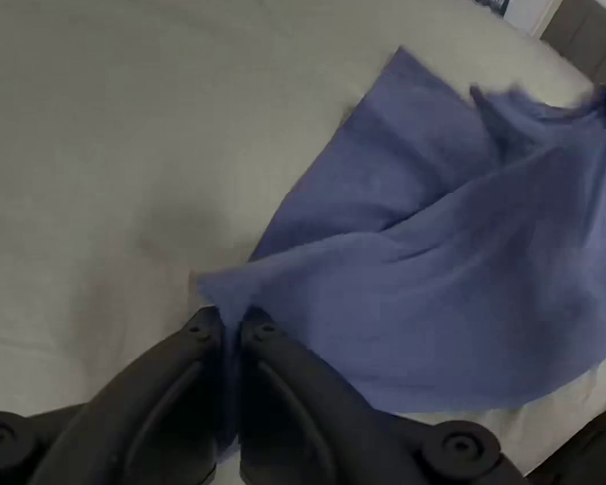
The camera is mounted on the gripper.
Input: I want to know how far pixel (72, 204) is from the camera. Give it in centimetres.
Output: ~16.5 centimetres
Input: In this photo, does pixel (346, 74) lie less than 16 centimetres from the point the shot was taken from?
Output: nope
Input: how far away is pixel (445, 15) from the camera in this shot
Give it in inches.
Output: ~22.4 inches
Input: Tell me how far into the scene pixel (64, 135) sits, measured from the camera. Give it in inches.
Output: ~7.0 inches
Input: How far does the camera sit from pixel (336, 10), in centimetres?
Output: ~38.6 centimetres
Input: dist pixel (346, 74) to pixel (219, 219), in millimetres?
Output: ~215 millimetres
